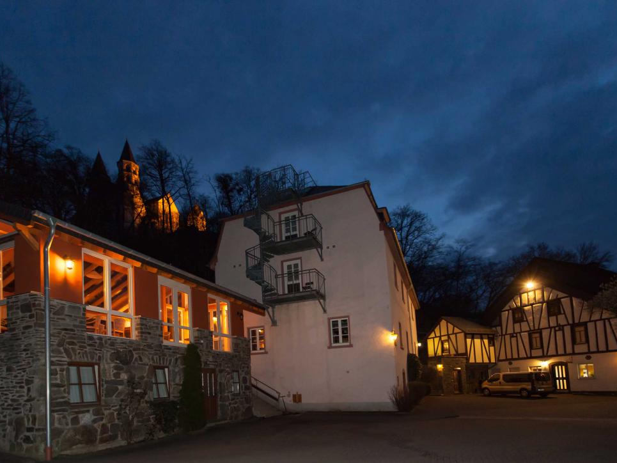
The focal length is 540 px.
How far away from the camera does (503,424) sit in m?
16.3

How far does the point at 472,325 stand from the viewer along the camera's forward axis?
134 ft

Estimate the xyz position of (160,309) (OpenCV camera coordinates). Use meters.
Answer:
(-4.44, 2.35, 16.33)

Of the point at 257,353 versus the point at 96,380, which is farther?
the point at 257,353

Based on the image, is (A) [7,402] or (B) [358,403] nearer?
(A) [7,402]

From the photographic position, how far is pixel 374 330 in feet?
78.4

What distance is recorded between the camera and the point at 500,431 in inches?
570

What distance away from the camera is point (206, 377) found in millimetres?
18507

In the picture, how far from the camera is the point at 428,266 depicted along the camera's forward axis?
54.4 meters

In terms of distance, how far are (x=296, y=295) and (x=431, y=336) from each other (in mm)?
21392

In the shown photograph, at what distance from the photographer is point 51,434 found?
37.7 feet

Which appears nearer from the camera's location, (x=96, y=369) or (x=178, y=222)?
(x=96, y=369)

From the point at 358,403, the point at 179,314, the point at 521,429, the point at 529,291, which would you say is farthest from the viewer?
the point at 529,291

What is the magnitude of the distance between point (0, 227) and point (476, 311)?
51.5m

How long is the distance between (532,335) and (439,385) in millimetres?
7501

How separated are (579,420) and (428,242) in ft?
118

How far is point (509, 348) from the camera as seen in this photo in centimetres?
3953

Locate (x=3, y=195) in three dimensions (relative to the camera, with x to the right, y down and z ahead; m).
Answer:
(-15.51, -1.84, 27.68)

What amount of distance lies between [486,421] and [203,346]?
9598mm

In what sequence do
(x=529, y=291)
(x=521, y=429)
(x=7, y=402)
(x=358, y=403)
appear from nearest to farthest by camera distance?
(x=7, y=402)
(x=521, y=429)
(x=358, y=403)
(x=529, y=291)

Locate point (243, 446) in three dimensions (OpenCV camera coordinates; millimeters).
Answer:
(-1544, 5095, 12854)

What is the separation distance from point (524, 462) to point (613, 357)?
1054 inches

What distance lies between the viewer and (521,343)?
38.7 meters
